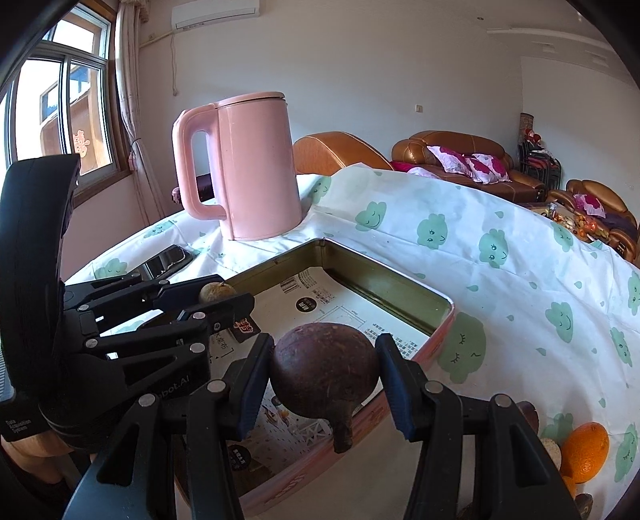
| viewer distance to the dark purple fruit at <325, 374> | 8.6 centimetres |
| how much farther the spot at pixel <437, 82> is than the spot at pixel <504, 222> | 174.8 centimetres |
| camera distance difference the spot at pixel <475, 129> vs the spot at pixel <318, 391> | 238.3 centimetres |
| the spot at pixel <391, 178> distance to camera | 37.3 centimetres |
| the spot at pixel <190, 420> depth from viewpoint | 5.3 centimetres |
